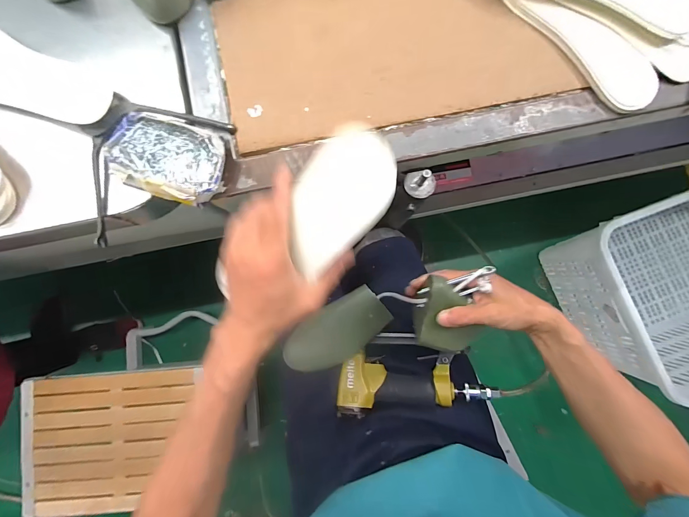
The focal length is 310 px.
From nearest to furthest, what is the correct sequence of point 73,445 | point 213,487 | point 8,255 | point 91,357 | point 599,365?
1. point 213,487
2. point 599,365
3. point 73,445
4. point 8,255
5. point 91,357

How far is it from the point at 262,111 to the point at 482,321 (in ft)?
1.129

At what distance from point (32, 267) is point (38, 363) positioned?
14.13 inches

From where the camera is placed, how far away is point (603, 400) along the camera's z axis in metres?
0.339

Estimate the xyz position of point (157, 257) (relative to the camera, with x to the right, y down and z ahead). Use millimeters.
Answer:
(-676, -3, 1122)

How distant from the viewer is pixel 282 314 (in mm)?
272

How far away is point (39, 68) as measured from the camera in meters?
0.349

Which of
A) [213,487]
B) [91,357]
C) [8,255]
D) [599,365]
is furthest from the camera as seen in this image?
[91,357]

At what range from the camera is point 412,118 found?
0.357 metres

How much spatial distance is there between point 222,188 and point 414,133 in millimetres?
228

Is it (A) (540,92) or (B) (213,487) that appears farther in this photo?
(A) (540,92)

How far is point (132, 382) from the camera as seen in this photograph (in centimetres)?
68.9

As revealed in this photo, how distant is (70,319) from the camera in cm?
105.3

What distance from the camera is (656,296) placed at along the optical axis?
1.095m

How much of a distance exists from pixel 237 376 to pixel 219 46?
0.367 m

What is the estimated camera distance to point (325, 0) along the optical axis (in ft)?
1.172

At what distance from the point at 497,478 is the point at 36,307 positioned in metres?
1.320

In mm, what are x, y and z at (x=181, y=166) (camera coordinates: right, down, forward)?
(-182, -103, 346)

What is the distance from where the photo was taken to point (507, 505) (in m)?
0.336

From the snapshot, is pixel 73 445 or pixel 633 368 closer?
pixel 73 445

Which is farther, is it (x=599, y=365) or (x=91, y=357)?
(x=91, y=357)

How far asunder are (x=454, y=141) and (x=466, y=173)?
41.6 cm

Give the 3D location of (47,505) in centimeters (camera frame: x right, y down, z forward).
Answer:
(-60.1, 49.9, 62.9)
